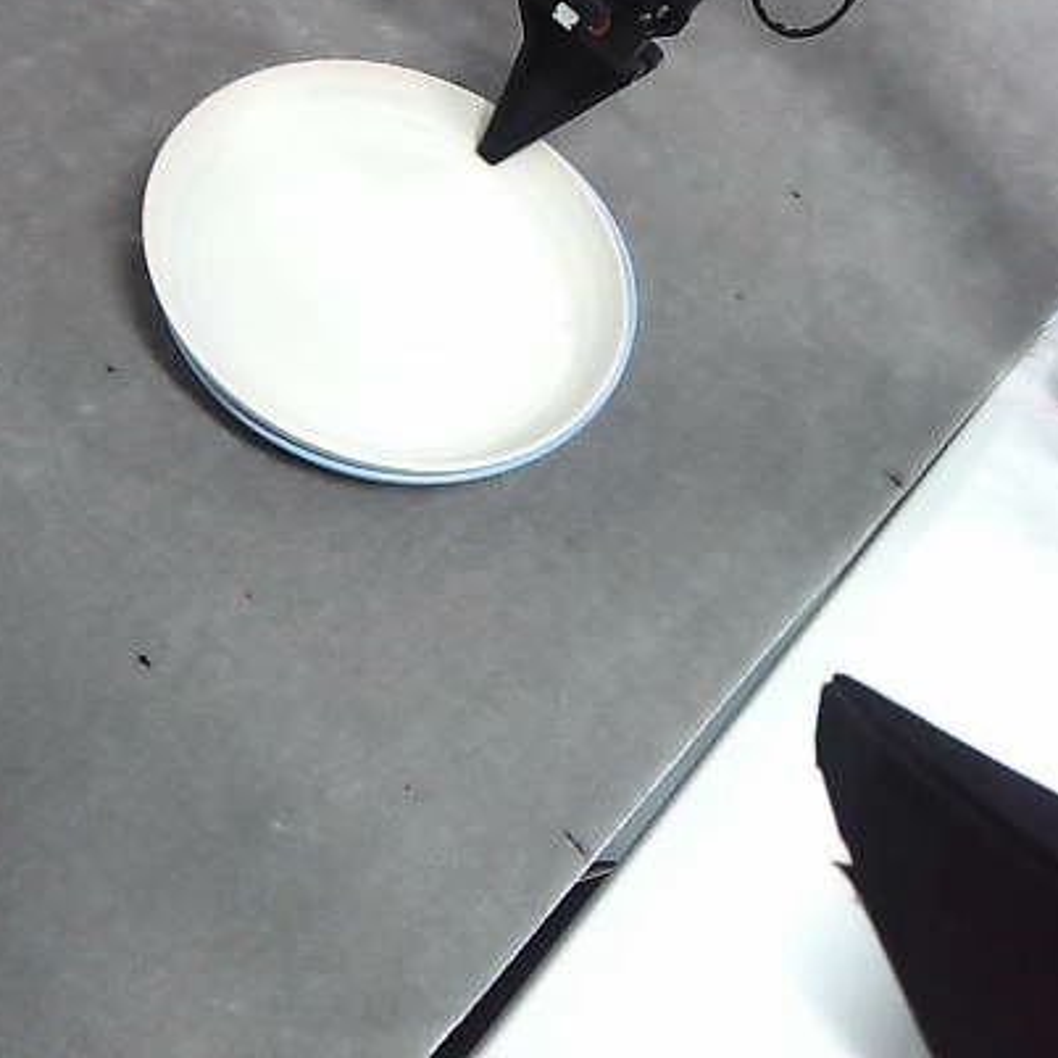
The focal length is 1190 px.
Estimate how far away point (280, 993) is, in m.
0.366
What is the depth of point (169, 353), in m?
0.481
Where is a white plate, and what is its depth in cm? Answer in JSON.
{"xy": [375, 269], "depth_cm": 50.9}
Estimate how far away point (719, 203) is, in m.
0.583
